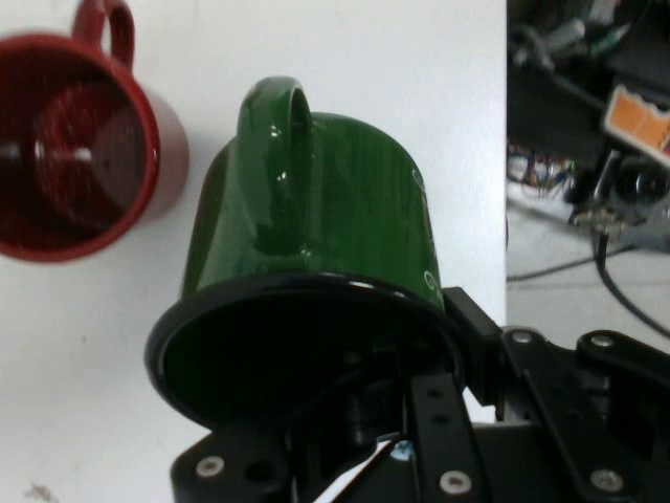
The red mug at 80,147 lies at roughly 0.350 meters from the camera.
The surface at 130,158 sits 0.352 meters from the camera.
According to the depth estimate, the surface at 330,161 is 0.171 meters from the camera.
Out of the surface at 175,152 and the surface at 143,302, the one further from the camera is the surface at 143,302.
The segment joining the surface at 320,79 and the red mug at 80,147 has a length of 0.137 meters.
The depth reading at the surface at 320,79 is 0.350 meters.
